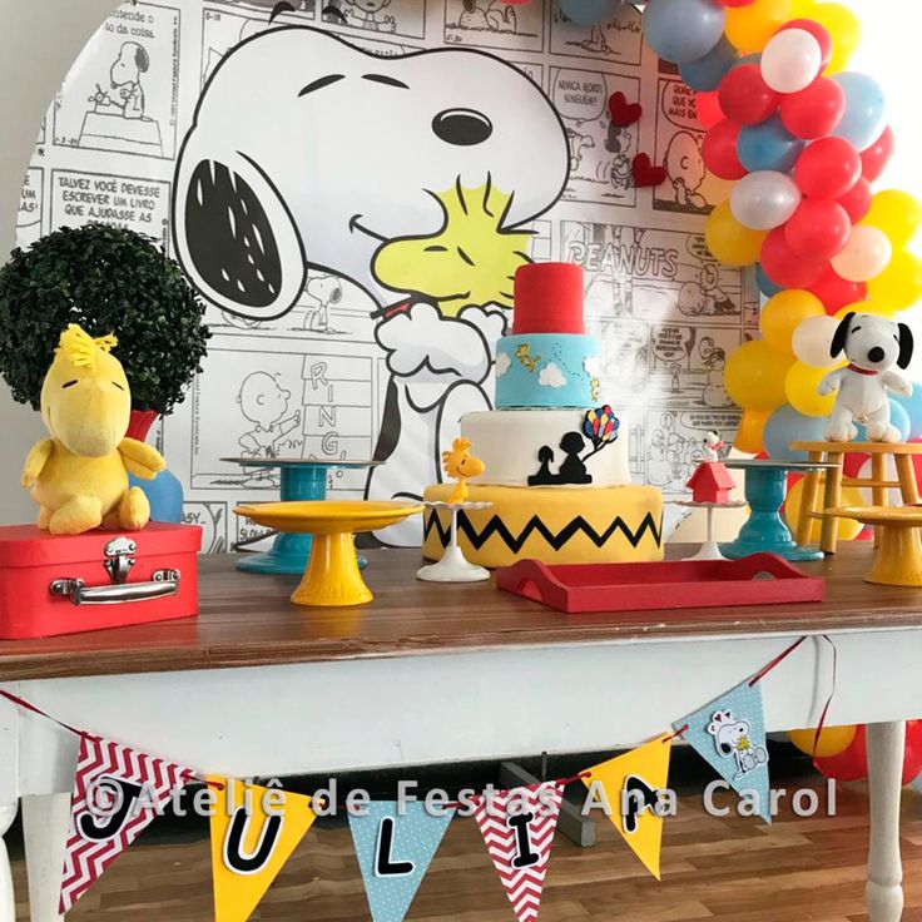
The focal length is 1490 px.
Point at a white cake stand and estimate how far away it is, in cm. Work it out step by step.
Location: (454, 553)
Opposite edges: (450, 581), (460, 502)
Apparent size = sqrt((460 - 450)^2 + (581 - 502)^2) = 80 px
True size: about 11.0 cm
Distance = focal length * true size / apparent size = 1490 * 11.0 / 80 = 204.9 cm
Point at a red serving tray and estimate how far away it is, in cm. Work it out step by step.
Location: (662, 584)
Opposite edges: (496, 584), (824, 584)
Apparent size = 824 - 496 = 328 px
True size: about 42.1 cm
Distance = focal length * true size / apparent size = 1490 * 42.1 / 328 = 191.2 cm
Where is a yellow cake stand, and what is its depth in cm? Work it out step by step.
Location: (330, 543)
Opposite edges: (234, 510), (420, 510)
Apparent size = 420 - 234 = 186 px
True size: about 23.0 cm
Distance = focal length * true size / apparent size = 1490 * 23.0 / 186 = 184.2 cm
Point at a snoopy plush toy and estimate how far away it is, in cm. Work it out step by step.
Location: (867, 376)
Opposite edges: (856, 437), (877, 317)
Apparent size = sqrt((877 - 856)^2 + (437 - 317)^2) = 122 px
True size: about 19.1 cm
Distance = focal length * true size / apparent size = 1490 * 19.1 / 122 = 233.3 cm
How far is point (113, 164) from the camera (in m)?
2.54
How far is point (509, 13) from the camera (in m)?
2.81
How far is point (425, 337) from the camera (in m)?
2.77
